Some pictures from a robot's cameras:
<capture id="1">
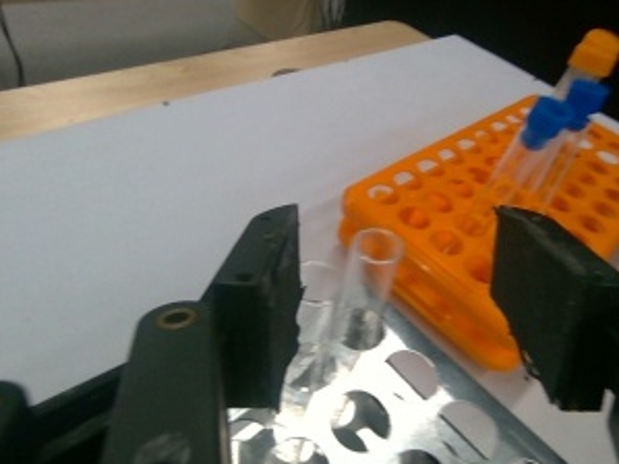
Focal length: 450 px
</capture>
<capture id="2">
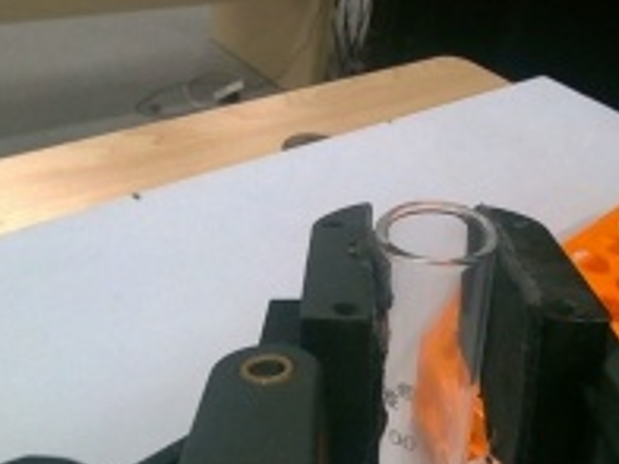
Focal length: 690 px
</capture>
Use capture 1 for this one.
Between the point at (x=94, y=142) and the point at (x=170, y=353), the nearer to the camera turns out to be the point at (x=170, y=353).
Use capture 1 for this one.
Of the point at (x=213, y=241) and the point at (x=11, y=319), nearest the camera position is the point at (x=11, y=319).
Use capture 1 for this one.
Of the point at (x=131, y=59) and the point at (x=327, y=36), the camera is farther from the point at (x=131, y=59).
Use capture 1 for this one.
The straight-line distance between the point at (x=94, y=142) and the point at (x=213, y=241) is 12.8 cm.
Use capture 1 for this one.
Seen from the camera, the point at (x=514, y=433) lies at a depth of 13.2 cm.
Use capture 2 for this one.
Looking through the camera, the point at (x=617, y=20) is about 116.9 cm away.
